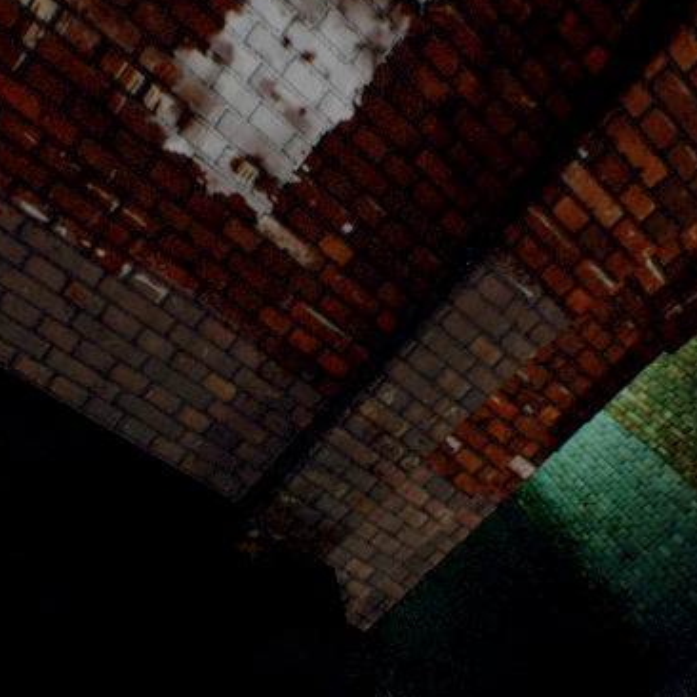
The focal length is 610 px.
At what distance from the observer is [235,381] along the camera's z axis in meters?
2.49

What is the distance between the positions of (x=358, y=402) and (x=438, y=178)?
0.91m

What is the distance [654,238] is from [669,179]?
214 mm

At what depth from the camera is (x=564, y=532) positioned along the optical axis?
7477 mm

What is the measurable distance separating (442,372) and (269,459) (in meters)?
0.86

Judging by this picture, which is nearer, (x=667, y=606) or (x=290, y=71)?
(x=290, y=71)

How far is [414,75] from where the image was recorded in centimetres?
217

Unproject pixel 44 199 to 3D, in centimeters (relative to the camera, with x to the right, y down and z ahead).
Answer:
(-106, -52, 208)

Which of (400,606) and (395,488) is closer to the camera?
(395,488)

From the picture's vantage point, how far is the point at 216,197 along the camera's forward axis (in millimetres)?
2194

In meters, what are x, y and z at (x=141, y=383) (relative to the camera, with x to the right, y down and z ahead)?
(-0.84, 0.15, 2.41)

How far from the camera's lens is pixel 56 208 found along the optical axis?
210 centimetres

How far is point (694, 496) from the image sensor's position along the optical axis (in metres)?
6.54

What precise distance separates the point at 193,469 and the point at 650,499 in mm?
5974

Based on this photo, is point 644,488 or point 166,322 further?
point 644,488

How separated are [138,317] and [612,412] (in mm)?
7112

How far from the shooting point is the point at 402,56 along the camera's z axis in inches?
84.2

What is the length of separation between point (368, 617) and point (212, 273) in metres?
2.07

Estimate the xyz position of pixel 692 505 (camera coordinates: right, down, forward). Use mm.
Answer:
(3549, 1649, 6503)

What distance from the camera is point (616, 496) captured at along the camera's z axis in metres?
7.25

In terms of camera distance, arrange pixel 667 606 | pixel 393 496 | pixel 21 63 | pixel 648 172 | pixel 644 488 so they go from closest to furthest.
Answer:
pixel 21 63
pixel 648 172
pixel 393 496
pixel 667 606
pixel 644 488

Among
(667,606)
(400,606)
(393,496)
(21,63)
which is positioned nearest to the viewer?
(21,63)

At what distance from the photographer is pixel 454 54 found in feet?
7.11
